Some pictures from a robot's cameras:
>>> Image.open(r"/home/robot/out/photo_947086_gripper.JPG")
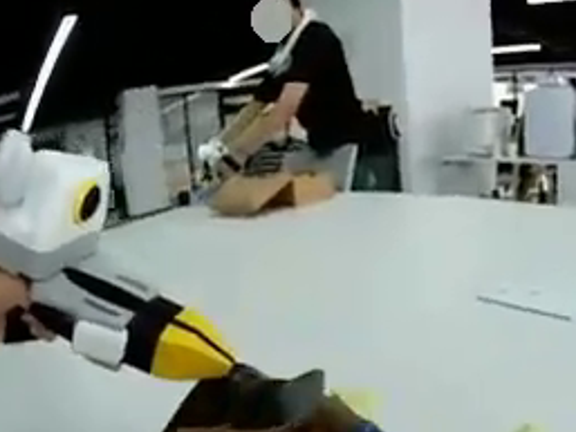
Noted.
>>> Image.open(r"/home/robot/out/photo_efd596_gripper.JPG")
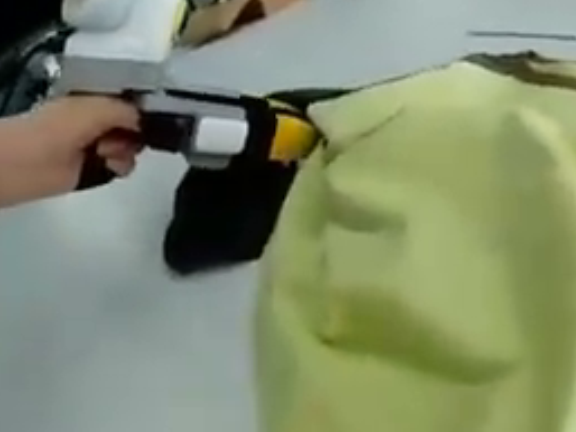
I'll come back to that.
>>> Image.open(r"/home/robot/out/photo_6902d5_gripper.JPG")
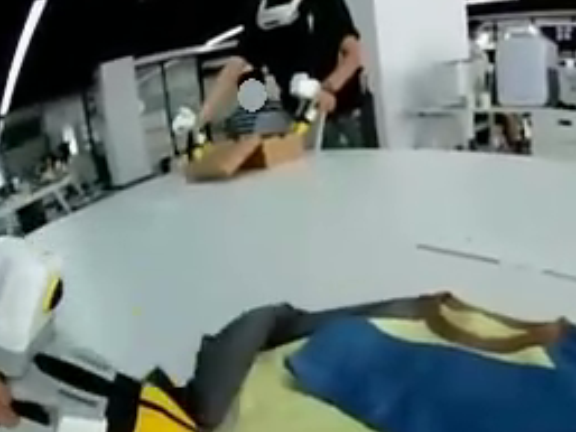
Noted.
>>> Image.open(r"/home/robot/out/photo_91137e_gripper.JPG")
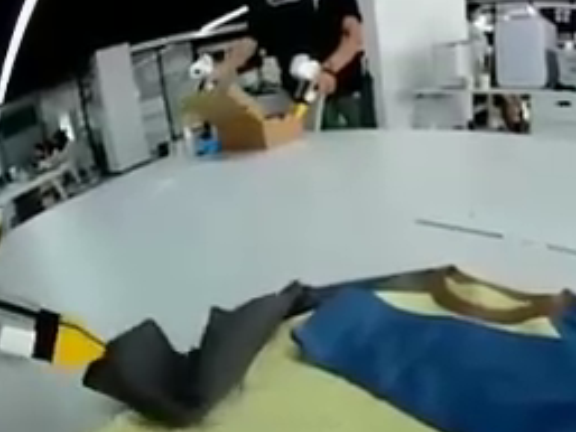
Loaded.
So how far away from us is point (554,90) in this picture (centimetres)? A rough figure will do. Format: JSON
{"value_cm": 206}
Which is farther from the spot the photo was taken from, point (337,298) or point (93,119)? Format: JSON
{"value": "point (93,119)"}
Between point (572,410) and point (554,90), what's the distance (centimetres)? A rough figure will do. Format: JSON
{"value_cm": 230}
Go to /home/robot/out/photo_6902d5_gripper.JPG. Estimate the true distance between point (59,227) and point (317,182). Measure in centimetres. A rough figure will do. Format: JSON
{"value_cm": 101}
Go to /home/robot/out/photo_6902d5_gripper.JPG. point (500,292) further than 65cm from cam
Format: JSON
{"value": false}
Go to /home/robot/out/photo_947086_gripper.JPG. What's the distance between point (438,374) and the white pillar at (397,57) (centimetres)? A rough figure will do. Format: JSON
{"value_cm": 288}
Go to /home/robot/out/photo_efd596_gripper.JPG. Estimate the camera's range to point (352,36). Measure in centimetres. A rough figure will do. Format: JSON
{"value_cm": 62}
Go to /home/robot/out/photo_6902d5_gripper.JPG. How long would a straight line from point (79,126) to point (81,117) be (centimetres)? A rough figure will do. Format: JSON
{"value_cm": 12}
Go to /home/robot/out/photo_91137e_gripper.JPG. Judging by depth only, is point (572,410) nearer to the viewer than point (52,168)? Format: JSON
{"value": true}
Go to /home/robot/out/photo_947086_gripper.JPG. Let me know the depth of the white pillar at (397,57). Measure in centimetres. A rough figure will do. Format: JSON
{"value_cm": 293}
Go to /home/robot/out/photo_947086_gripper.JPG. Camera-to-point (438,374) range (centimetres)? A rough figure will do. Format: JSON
{"value_cm": 36}
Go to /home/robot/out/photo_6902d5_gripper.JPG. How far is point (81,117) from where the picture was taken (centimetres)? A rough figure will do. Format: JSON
{"value_cm": 591}
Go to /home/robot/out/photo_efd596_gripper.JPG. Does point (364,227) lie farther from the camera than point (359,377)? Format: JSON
{"value": true}
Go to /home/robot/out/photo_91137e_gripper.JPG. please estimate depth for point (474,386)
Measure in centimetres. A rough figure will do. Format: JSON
{"value_cm": 27}
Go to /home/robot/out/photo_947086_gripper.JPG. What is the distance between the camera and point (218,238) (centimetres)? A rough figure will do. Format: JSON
{"value_cm": 113}
